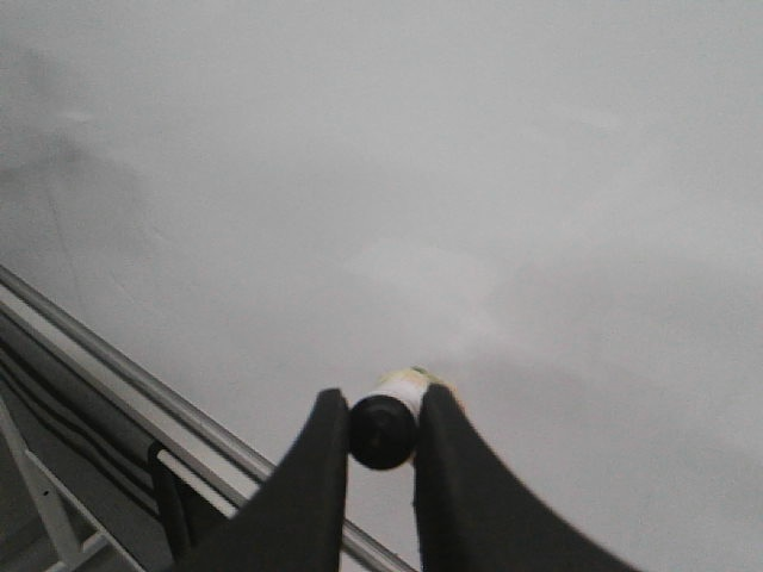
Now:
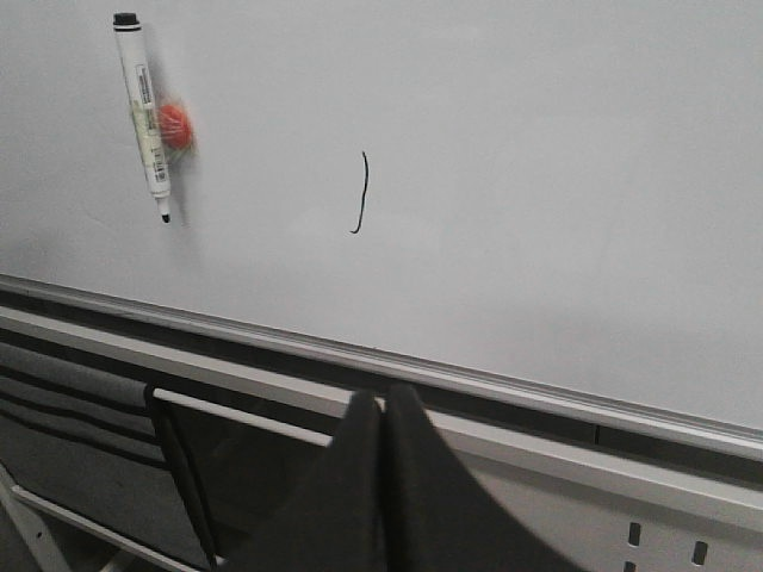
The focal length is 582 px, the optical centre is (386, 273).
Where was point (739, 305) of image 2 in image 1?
out of view
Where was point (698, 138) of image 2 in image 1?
out of view
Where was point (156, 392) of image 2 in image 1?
[160, 454]
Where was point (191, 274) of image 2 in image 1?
[210, 380]
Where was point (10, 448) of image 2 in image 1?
[23, 421]
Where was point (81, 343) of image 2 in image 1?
[94, 381]
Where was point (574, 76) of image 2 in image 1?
out of view
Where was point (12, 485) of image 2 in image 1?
[23, 446]
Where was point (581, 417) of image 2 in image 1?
out of view
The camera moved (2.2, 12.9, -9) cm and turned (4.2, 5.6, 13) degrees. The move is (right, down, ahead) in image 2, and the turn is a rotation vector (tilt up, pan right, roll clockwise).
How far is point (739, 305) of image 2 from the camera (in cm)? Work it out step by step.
In image 1: out of view, so can't triangulate
Depth by eye ≈ 29.3 cm
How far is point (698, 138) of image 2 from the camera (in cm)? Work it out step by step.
In image 1: out of view, so can't triangulate
Depth by eye ≈ 26.6 cm
